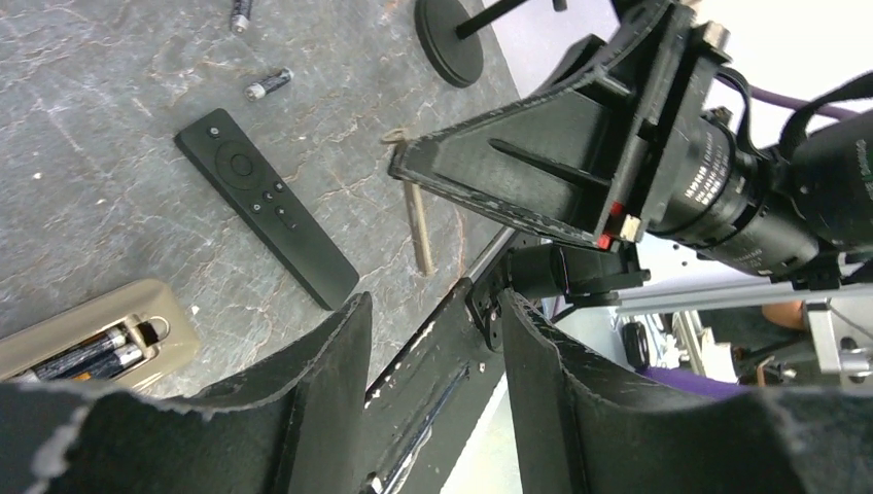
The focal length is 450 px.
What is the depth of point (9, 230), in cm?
19.8
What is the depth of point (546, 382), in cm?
8.7
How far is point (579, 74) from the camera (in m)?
0.17
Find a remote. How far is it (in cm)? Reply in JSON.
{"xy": [213, 143], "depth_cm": 26.7}
